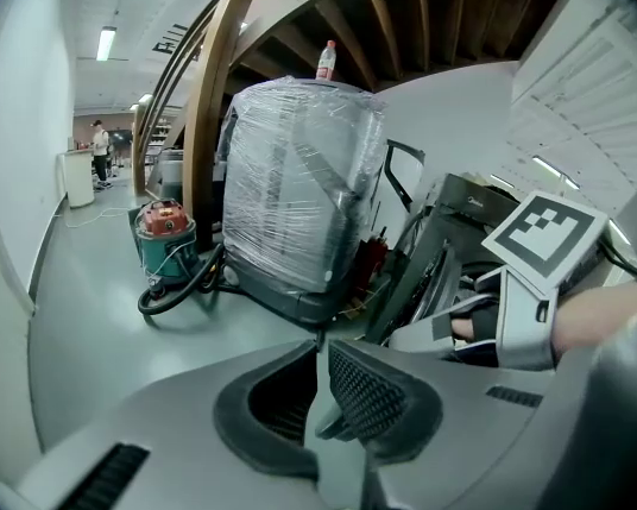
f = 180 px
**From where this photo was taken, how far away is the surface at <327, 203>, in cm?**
Its depth is about 63.5 cm.

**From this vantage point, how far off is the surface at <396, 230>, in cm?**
Close to 136.3 cm.

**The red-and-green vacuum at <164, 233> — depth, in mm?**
Roughly 693 mm from the viewpoint.

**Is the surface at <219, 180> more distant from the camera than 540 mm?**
yep

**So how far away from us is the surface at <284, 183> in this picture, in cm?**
Roughly 64.2 cm from the viewpoint.

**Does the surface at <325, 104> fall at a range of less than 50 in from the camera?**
yep

